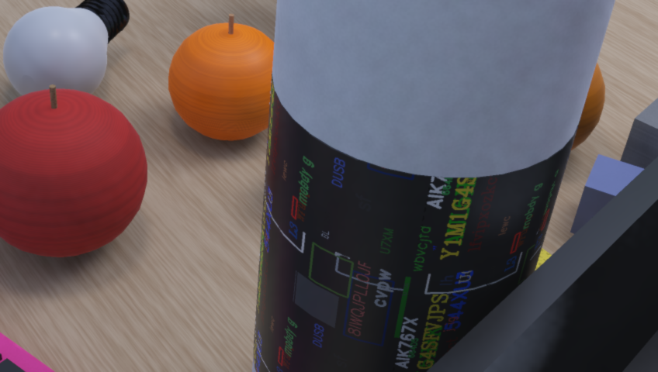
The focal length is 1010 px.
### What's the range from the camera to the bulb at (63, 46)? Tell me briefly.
Depth: 49.6 centimetres.

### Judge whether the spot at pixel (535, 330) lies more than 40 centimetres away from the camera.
nope

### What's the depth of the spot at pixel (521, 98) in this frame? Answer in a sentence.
The spot at pixel (521, 98) sits about 24.4 centimetres away.

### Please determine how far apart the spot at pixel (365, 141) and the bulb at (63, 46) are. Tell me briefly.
Close to 28.6 centimetres.

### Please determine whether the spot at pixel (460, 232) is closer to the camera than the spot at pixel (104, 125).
yep

